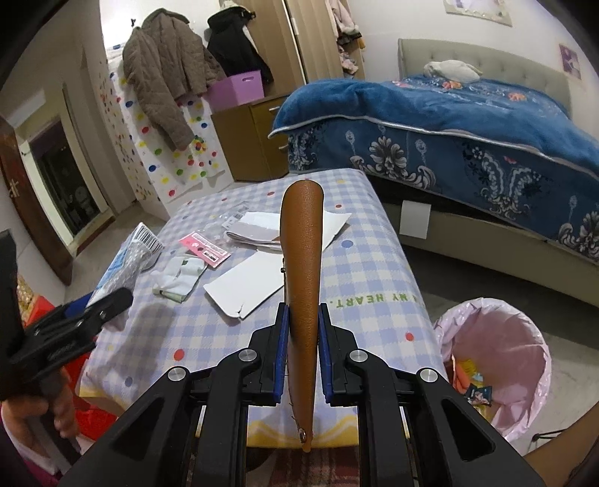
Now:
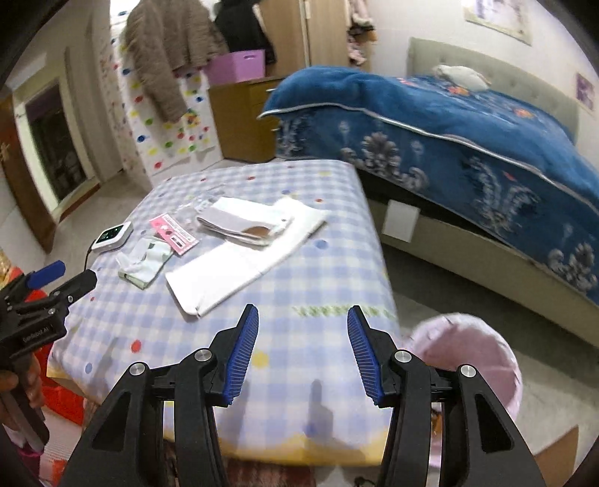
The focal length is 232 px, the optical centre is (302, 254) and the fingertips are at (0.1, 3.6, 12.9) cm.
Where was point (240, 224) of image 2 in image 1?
[270, 234]
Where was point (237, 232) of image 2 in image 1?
[267, 241]
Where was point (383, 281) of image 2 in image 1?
[407, 271]
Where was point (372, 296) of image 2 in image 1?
[400, 284]
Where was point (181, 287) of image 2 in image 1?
[220, 296]
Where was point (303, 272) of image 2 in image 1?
[333, 270]
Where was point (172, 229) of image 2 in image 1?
[203, 246]
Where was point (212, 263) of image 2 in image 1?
[248, 270]
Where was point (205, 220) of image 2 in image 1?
[235, 234]
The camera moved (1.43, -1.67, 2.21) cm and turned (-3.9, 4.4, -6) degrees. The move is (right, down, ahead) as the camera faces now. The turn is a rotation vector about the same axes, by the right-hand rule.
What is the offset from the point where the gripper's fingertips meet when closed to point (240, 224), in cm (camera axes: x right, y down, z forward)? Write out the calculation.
In image 1: (270, 234)
Lens distortion: too large to triangulate
Depth ≈ 28.7 cm
Right of the camera ≈ -7.9 cm
Down from the camera ≈ -3.9 cm
Offset = (right, down, depth) − fingertips = (-7.9, -3.9, 28.7) − (0.1, 3.6, 12.9) = (-8.0, -7.5, 15.8) cm
Is that point where the fingertips would close? no
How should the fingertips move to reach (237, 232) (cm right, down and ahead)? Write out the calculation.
In image 1: (267, 241)
Lens distortion: too large to triangulate
Depth ≈ 27.9 cm
Right of the camera ≈ -8.1 cm
Down from the camera ≈ -2.8 cm
Offset = (right, down, depth) − fingertips = (-8.1, -2.8, 27.9) − (0.1, 3.6, 12.9) = (-8.2, -6.4, 15.0) cm
Is that point where the fingertips would close? no
